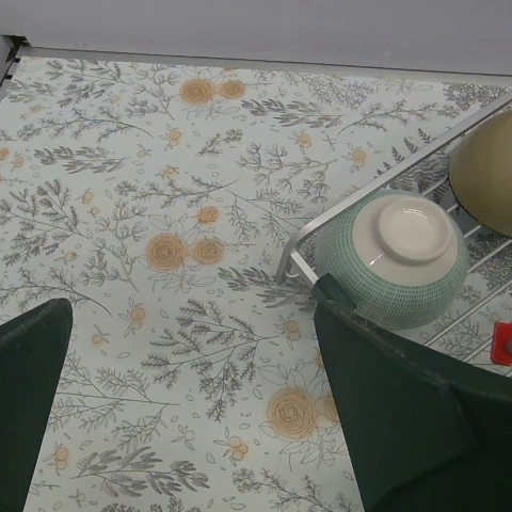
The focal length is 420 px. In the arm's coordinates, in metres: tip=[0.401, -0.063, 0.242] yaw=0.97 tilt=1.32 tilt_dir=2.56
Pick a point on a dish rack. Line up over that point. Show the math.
Dish rack: at (298, 266)
Where the gripper would land: (211, 394)
Gap right in the image ≈ 0.068 m
Gap up in the image ≈ 0.082 m
Image right, in the arm's axes = (cos(yaw), sin(yaw)) = (cos(0.97), sin(0.97)) = (0.565, 0.825)
Image up, in the arm's axes = (-sin(yaw), cos(yaw)) = (-0.825, 0.565)
Move = gap right * image right + gap up * image up = 0.068 * (0.565, 0.825) + 0.082 * (-0.825, 0.565) = (-0.029, 0.102) m
Target = tip + move = (0.401, -0.063) + (-0.029, 0.102) = (0.372, 0.039) m
Length of the move = sqrt((-0.029)^2 + 0.102^2) = 0.106 m
Lined up already (within 0.02 m)? 0.106 >= 0.02, so no
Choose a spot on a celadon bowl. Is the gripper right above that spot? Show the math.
Celadon bowl: at (393, 250)
Where the gripper would land: (211, 394)
Gap right in the image ≈ 0.124 m
Gap up in the image ≈ 0.076 m
Image right, in the arm's axes = (cos(yaw), sin(yaw)) = (cos(0.97), sin(0.97)) = (0.565, 0.825)
Image up, in the arm's axes = (-sin(yaw), cos(yaw)) = (-0.825, 0.565)
Move = gap right * image right + gap up * image up = 0.124 * (0.565, 0.825) + 0.076 * (-0.825, 0.565) = (0.007, 0.145) m
Target = tip + move = (0.401, -0.063) + (0.007, 0.145) = (0.408, 0.082) m
Length of the move = sqrt(0.007^2 + 0.145^2) = 0.145 m
Lined up (within 0.02 m)? 0.145 >= 0.02, so no
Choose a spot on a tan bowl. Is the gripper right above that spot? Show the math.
Tan bowl: at (497, 165)
Where the gripper would land: (211, 394)
Gap right in the image ≈ 0.221 m
Gap up in the image ≈ 0.152 m
Image right, in the arm's axes = (cos(yaw), sin(yaw)) = (cos(0.97), sin(0.97)) = (0.565, 0.825)
Image up, in the arm's axes = (-sin(yaw), cos(yaw)) = (-0.825, 0.565)
Move = gap right * image right + gap up * image up = 0.221 * (0.565, 0.825) + 0.152 * (-0.825, 0.565) = (-0.001, 0.268) m
Target = tip + move = (0.401, -0.063) + (-0.001, 0.268) = (0.400, 0.205) m
Length of the move = sqrt((-0.001)^2 + 0.268^2) = 0.268 m
Lined up (within 0.02 m)? 0.268 >= 0.02, so no
